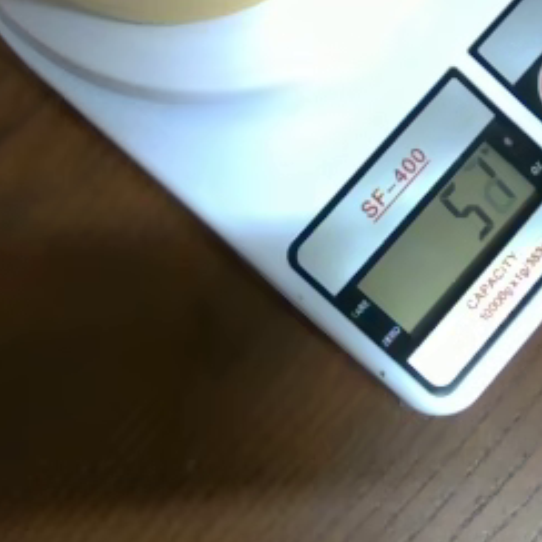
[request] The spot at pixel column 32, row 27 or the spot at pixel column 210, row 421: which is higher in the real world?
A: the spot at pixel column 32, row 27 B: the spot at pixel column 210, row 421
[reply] A
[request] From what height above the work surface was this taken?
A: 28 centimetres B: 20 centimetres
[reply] B
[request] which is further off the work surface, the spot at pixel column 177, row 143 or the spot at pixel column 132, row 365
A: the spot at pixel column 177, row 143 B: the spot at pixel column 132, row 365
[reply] A
